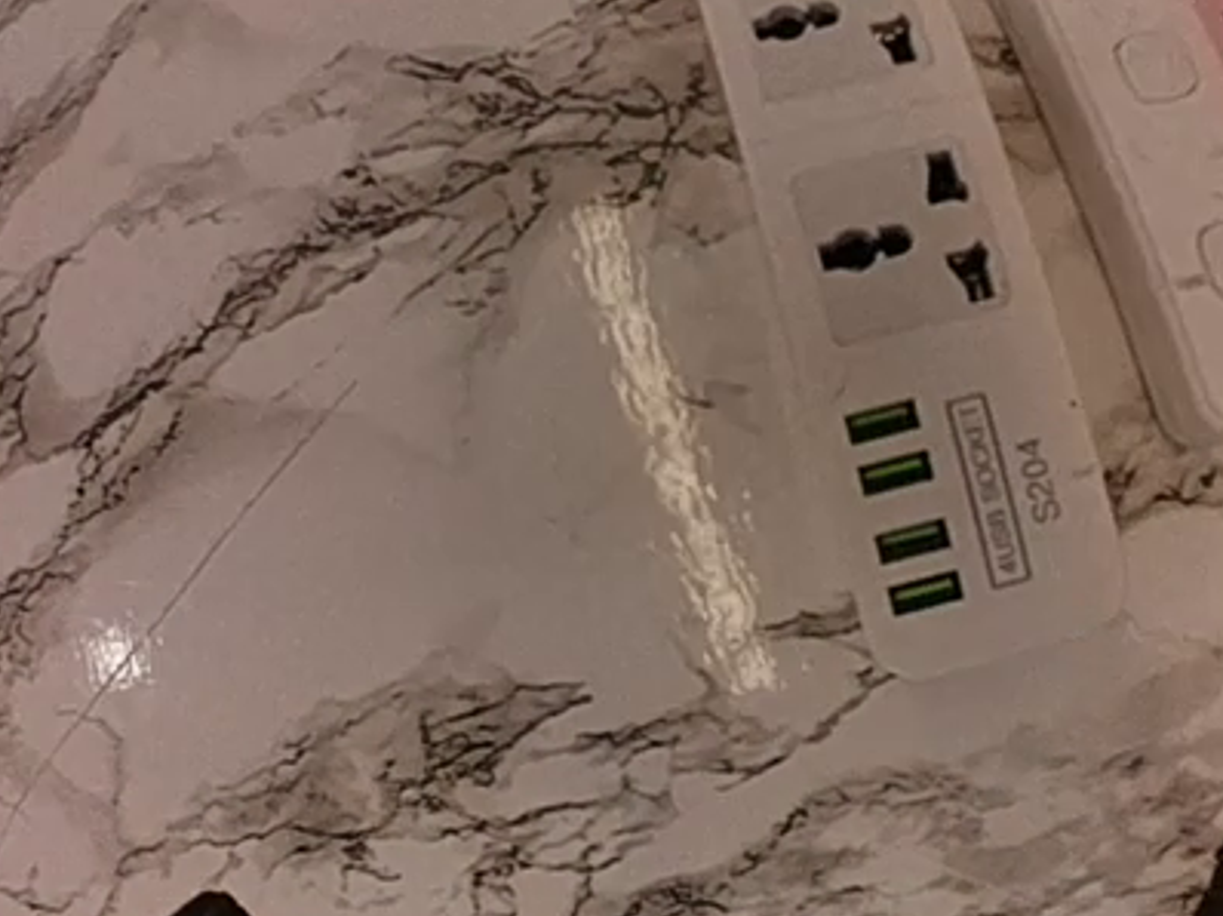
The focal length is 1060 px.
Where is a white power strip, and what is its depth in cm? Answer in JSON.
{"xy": [957, 471], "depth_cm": 18.5}
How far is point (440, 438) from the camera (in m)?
0.23
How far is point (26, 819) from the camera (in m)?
0.23
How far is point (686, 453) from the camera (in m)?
0.22
